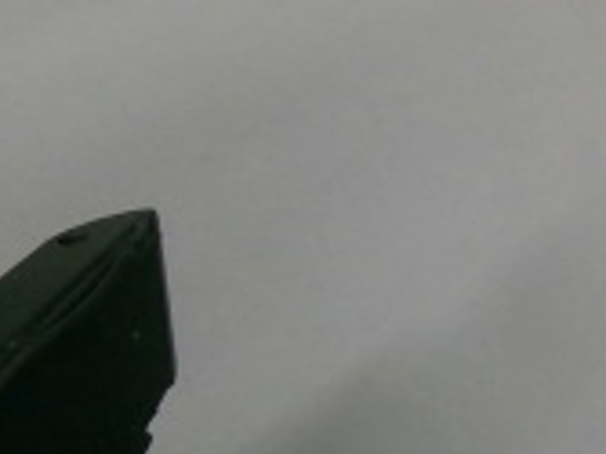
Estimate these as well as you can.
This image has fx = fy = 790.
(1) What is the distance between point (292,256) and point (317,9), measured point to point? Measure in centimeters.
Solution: 7.3 cm
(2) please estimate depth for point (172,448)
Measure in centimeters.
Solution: I'd say 14.0 cm.
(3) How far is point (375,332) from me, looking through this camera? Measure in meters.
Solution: I'd estimate 0.151 m.
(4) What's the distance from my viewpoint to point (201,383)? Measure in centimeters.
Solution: About 14.7 cm.
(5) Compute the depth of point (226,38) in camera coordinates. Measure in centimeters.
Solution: I'd estimate 19.5 cm.
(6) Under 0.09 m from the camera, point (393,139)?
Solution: Nope.
